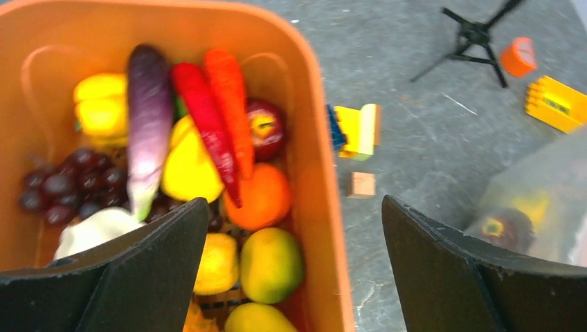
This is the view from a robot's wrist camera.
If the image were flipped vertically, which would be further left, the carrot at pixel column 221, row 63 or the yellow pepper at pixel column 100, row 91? the yellow pepper
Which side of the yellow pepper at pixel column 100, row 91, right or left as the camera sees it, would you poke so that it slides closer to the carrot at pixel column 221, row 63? left
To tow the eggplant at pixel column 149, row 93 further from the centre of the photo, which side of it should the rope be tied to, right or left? left
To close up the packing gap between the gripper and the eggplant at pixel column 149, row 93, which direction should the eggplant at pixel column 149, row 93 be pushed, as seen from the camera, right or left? right
